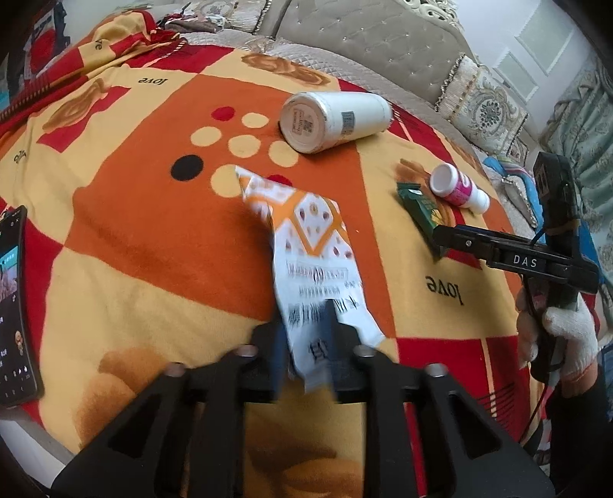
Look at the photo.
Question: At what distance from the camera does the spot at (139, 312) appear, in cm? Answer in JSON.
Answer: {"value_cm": 11}

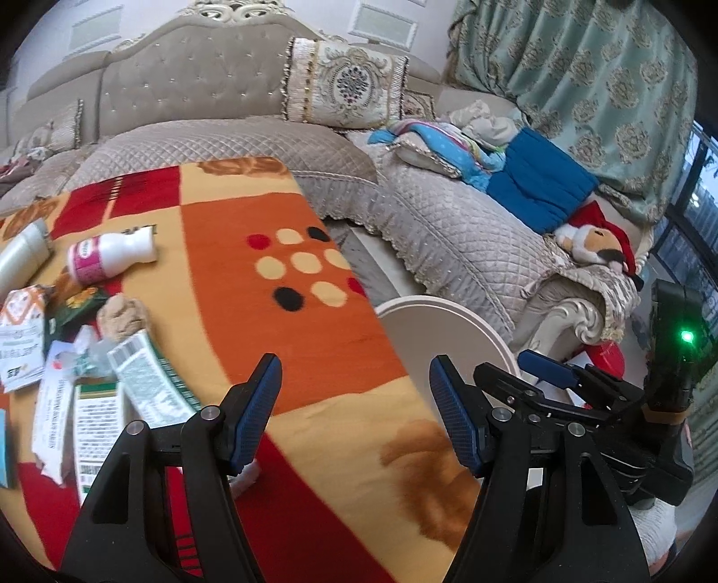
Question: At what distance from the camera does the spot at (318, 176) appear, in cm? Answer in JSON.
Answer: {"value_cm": 104}

